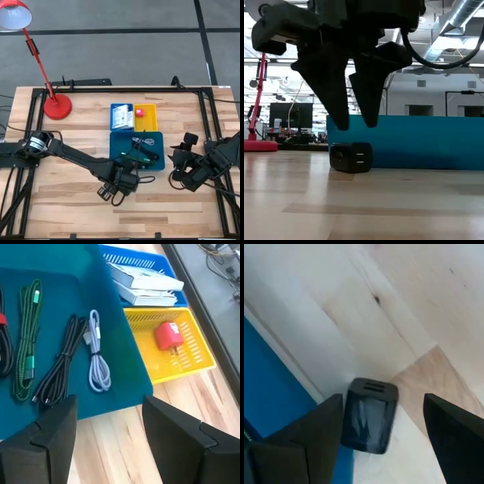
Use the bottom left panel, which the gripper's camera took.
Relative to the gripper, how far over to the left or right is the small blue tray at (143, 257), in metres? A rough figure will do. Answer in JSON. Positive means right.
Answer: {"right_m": 0.09}
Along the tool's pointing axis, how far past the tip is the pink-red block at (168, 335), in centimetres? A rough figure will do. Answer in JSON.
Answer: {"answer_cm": 28}
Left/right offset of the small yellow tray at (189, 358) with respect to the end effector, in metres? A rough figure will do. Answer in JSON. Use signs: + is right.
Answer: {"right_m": 0.17}
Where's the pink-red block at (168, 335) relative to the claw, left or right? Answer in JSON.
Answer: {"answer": "right"}
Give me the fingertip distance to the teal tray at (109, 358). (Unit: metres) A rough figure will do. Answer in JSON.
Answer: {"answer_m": 0.22}
